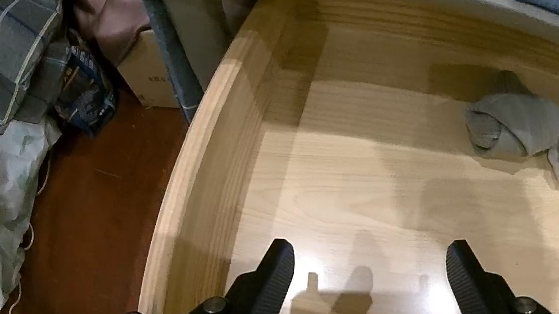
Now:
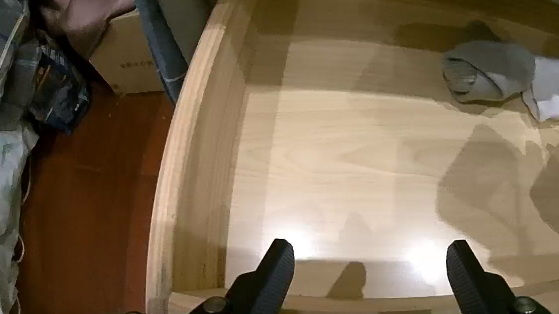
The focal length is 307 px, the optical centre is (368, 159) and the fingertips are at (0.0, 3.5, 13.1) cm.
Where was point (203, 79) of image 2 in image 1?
[215, 112]
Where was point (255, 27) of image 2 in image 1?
[276, 62]
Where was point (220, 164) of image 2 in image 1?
[228, 197]
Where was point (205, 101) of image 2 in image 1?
[216, 133]
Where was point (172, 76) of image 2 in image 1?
[188, 104]
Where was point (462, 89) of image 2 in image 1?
[485, 144]
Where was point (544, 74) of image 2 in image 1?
out of view
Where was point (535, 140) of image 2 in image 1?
[557, 202]
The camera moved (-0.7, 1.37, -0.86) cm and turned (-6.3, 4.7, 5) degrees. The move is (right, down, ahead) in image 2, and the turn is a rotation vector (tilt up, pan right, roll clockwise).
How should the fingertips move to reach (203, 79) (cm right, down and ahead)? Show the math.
Match in image 1: (215, 112)
Lens distortion: too large to triangulate
Depth by eye ≈ 15.0 cm
Right of the camera ≈ -9.3 cm
Down from the camera ≈ -4.5 cm
From the fingertips = (right, down, depth) - fingertips = (-9.3, -4.5, 15.0) - (0.0, 3.5, 13.1) = (-9.3, -8.0, 1.9) cm
If I closed now, would that point be between the fingertips? no
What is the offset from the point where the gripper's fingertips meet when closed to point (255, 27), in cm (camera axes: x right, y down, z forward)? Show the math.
Match in image 1: (276, 62)
Lens distortion: too large to triangulate
Depth by eye ≈ 22.8 cm
Right of the camera ≈ -9.5 cm
Down from the camera ≈ -11.1 cm
From the fingertips = (right, down, depth) - fingertips = (-9.5, -11.1, 22.8) - (0.0, 3.5, 13.1) = (-9.5, -14.6, 9.7) cm
If I closed now, would that point be between the fingertips? no
